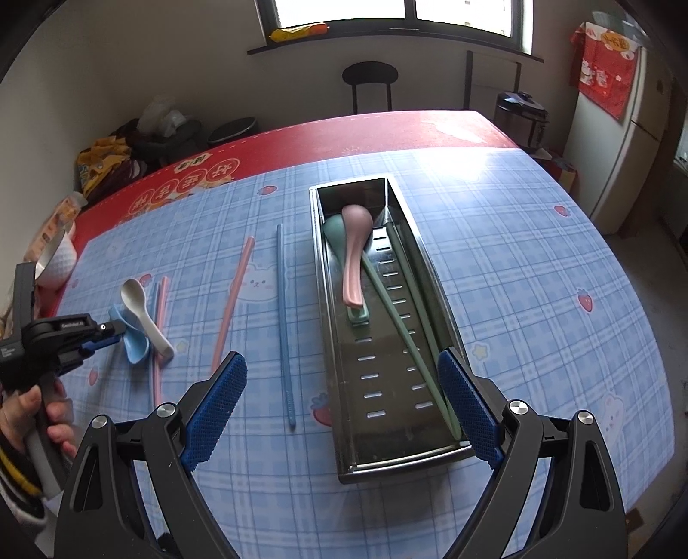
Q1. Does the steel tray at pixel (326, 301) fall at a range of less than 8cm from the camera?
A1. no

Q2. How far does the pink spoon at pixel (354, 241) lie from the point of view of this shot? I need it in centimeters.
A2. about 26.0cm

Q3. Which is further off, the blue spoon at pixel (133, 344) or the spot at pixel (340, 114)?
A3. the spot at pixel (340, 114)

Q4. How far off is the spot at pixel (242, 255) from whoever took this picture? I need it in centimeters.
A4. about 29.4cm

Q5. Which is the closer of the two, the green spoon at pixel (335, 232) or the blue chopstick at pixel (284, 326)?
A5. the blue chopstick

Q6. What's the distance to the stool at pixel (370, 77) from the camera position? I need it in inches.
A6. about 35.0in

